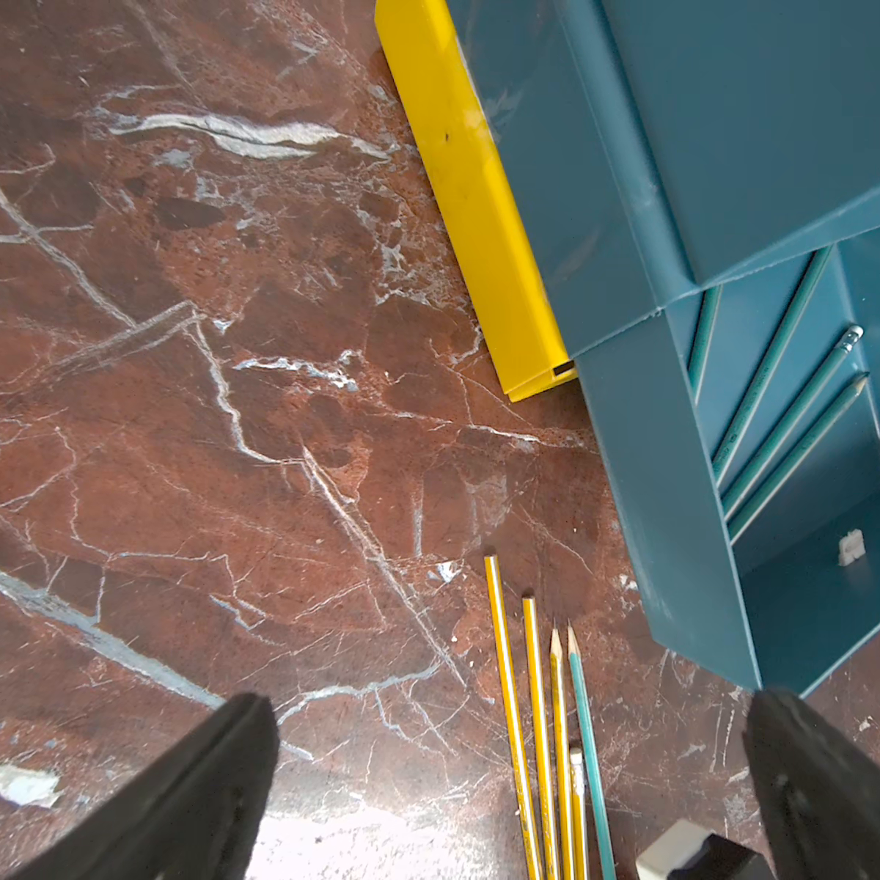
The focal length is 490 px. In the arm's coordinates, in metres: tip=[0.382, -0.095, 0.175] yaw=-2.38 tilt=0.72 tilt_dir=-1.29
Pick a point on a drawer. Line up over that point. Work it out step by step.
Drawer: at (654, 494)
Spot straight below the gripper: (385, 595)
Error right in the image ≈ 0.081 m
Error up in the image ≈ 0.044 m
Image right, in the arm's axes = (cos(yaw), sin(yaw)) = (cos(-2.38), sin(-2.38)) = (-0.724, -0.690)
Image up, in the arm's axes = (-sin(yaw), cos(yaw)) = (0.690, -0.724)
Move = error right * image right + error up * image up = 0.081 * (-0.724, -0.690) + 0.044 * (0.690, -0.724) = (-0.028, -0.088) m
New position = tip + move = (0.382, -0.095) + (-0.028, -0.088) = (0.354, -0.183) m
Length of the move = sqrt((-0.028)^2 + (-0.088)^2) = 0.092 m
Lined up to begin with (within 0.02 m)? 0.092 >= 0.02, so no
